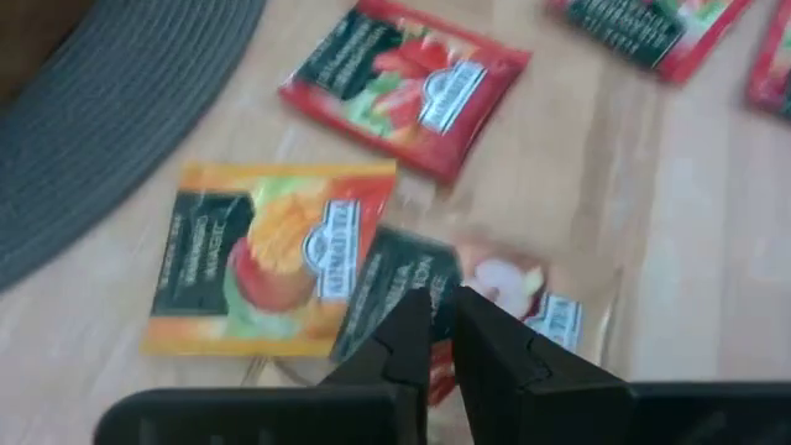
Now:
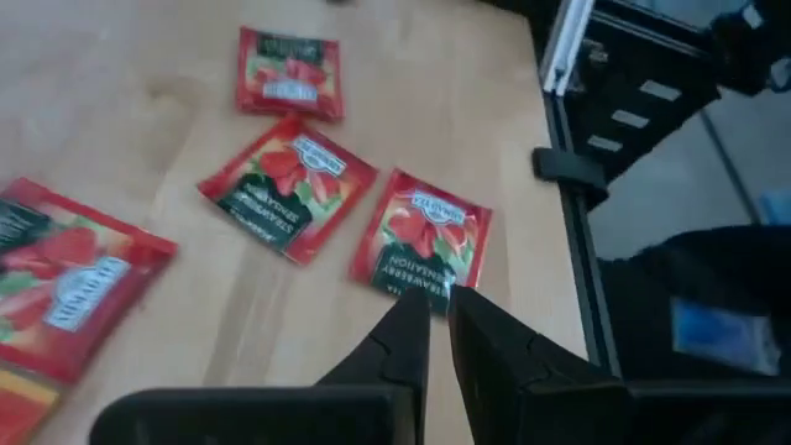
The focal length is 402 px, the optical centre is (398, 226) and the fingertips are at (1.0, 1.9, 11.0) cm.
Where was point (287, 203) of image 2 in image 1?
[653, 9]
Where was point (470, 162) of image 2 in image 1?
out of view
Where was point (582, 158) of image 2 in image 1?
out of view
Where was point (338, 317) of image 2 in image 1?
[733, 153]
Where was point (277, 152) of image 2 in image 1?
out of view
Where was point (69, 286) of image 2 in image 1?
[434, 87]
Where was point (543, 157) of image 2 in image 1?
out of view
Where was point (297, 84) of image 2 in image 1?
out of view
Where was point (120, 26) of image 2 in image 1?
out of view
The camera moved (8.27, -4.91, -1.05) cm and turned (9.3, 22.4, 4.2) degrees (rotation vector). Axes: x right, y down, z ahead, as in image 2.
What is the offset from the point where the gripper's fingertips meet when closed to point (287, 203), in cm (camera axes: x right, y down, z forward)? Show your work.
In image 1: (653, 9)
Lens distortion: small
With the camera's turn undone = (653, 9) rotated by (-9.3, -22.4, -4.2) degrees = (449, 100)
Disparity in x = 449 - 287 = 162 px
Pixels from centre = 449 - 398 = 51 px
Depth = (focal length × move right - pixels from centre × move ahead) / disparity = (402 × 8.27 - 51 × (-1.05)) / 162 = (3324.54 - (-53.55)) / 162 = 3378.09 / 162 = 20.9 cm
Right of the camera = (x - centre x) × depth / focal length = (287 - 398) × 20.9 / 402 = -5.8 cm
Down from the camera = (y - centre y) × depth / focal length = (203 - 226) × 20.9 / 402 = -1.2 cm
From the fingertips = (right, down, depth) - fingertips = (-5.8, -1.2, 20.9) - (1.0, 1.9, 11.0) = (-6.8, -3.1, 9.9) cm
Between the fingers? no
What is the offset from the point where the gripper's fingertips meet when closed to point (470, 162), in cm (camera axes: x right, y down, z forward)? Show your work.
In image 1: out of view, so can't triangulate
Depth by eye ≈ 26.3 cm
Right of the camera = (x - centre x) × depth / focal length = (470 - 398) × 26.3 / 402 = 4.7 cm
Down from the camera = (y - centre y) × depth / focal length = (162 - 226) × 26.3 / 402 = -4.2 cm
From the fingertips = (right, down, depth) - fingertips = (4.7, -4.2, 26.3) - (1.0, 1.9, 11.0) = (3.7, -6.1, 15.3) cm
Between the fingers? no
